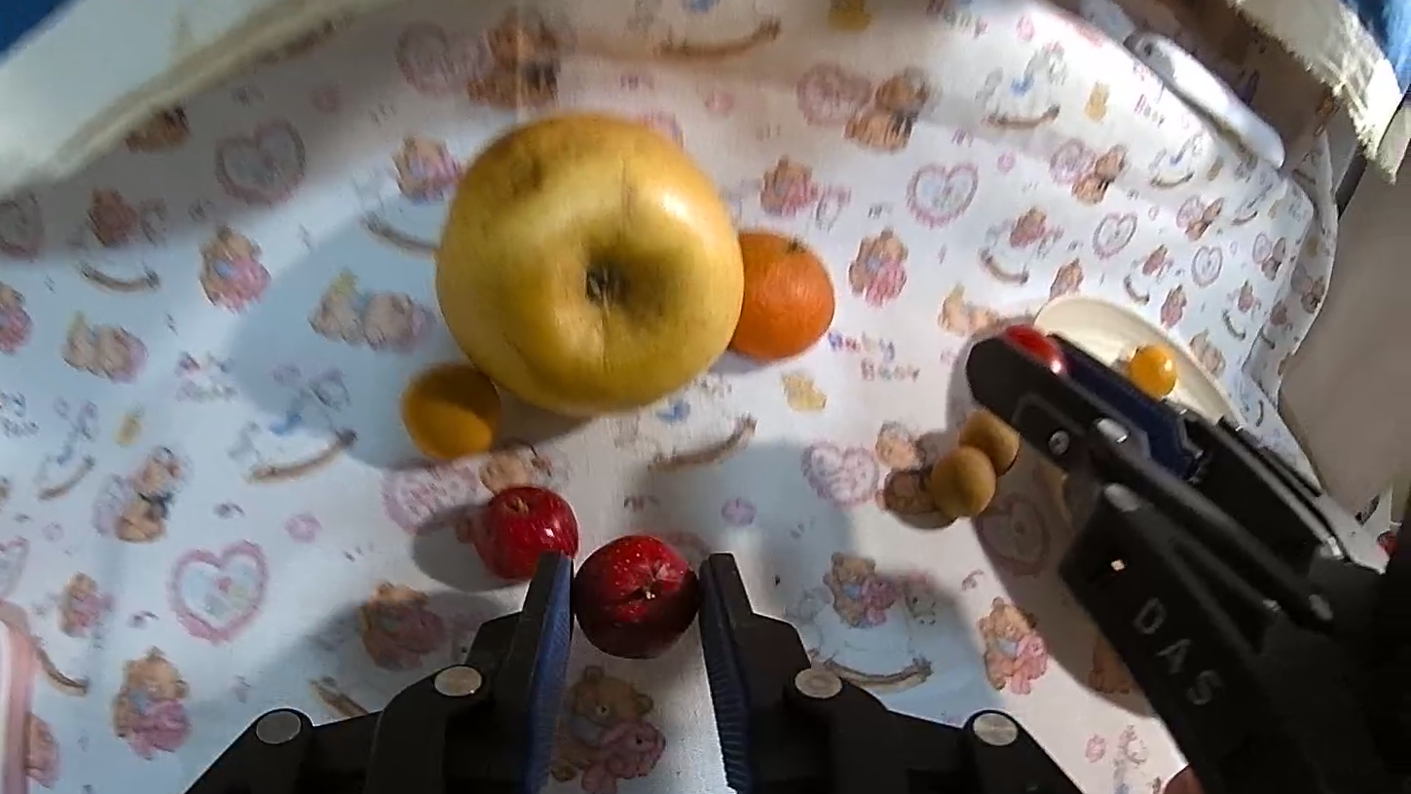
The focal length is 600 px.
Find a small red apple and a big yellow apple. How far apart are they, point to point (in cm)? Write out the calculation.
Small red apple: pixel (634, 592), depth ≈ 10.7 cm
Big yellow apple: pixel (591, 281), depth ≈ 14.6 cm
Gap in the image plane ≈ 6.7 cm
Depth gap = 14.6 - 10.7 = 3.9 cm
Distance = √(gap in the image plane² + depth gap²) = √(6.7² + 3.9²) = 7.8 cm
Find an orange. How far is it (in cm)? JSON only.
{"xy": [786, 307], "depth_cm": 19.2}
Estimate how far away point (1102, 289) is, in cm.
26.2
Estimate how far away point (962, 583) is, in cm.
16.7
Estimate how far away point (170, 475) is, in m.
0.16
